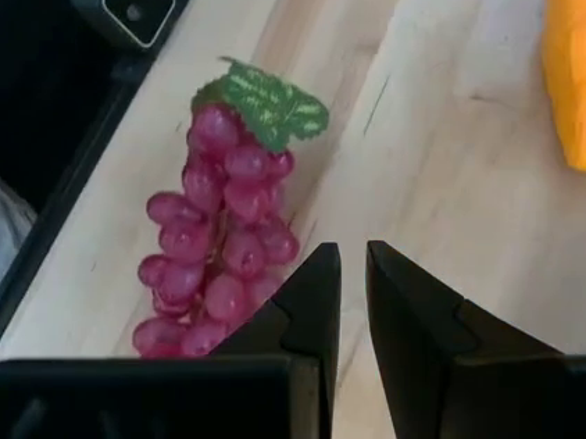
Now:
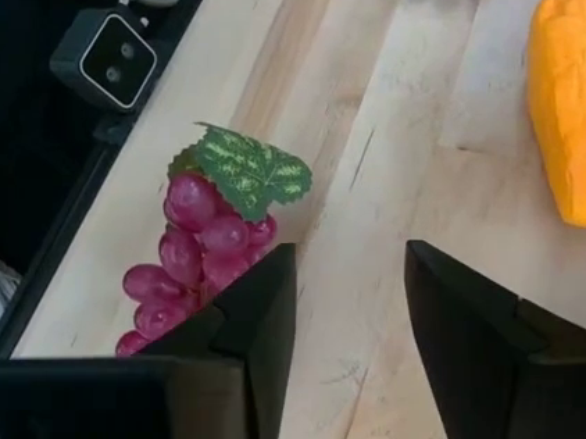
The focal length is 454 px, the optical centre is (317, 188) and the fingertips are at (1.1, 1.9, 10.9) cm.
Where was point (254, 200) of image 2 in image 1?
[275, 133]
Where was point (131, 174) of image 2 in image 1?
[149, 109]
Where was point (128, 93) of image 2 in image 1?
[147, 33]
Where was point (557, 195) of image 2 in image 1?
[565, 142]
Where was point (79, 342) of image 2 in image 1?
[99, 267]
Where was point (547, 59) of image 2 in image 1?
[565, 9]
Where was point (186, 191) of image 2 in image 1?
[212, 120]
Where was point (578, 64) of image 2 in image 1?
out of view
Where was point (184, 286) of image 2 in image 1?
[206, 212]
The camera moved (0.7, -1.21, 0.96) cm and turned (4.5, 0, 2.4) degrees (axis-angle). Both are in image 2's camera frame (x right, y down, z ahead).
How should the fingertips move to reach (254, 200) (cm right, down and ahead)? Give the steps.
Match in image 1: (275, 133)
Lens distortion: small
Corrected for the turn = (275, 133) rotated by (-4.5, 0, -2.4) degrees = (274, 171)
Shift in y = 171 - 200 = -29 px
Pixels from centre = 171 - 188 = -17 px
Depth = (focal length * move down - pixels from centre * move ahead) / shift = (454 * (-1.21) - (-17) * 0.96) / (-29) = (-549.34 - (-16.32)) / (-29) = -533.02 / (-29) = 18.4 cm
Right of the camera = (x - centre x) * depth / focal length = (254 - 317) * 18.4 / 454 = -2.6 cm
Down from the camera = (y - centre y) * depth / focal length = (200 - 188) * 18.4 / 454 = 0.5 cm
From the fingertips = (right, down, depth) - fingertips = (-2.6, 0.5, 18.4) - (1.1, 1.9, 10.9) = (-3.7, -1.4, 7.5) cm
Would the fingertips close on that exact spot? no
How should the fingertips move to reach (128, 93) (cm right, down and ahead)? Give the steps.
Match in image 1: (147, 33)
Lens distortion: small
Corrected for the turn = (147, 33) rotated by (-4.5, 0, -2.4) degrees = (145, 79)
Shift in x = 145 - 128 = 17 px
Pixels from centre = 145 - 317 = -172 px
Depth = (focal length * move right - pixels from centre * move ahead) / shift = (454 * 0.7 - (-172) * 0.96) / 17 = (317.8 - (-165.12)) / 17 = 482.92 / 17 = 28.4 cm
Right of the camera = (x - centre x) * depth / focal length = (128 - 317) * 28.4 / 454 = -11.8 cm
Down from the camera = (y - centre y) * depth / focal length = (93 - 188) * 28.4 / 454 = -5.9 cm
From the fingertips = (right, down, depth) - fingertips = (-11.8, -5.9, 28.4) - (1.1, 1.9, 10.9) = (-12.9, -7.8, 17.5) cm
Would the fingertips close on that exact spot? no
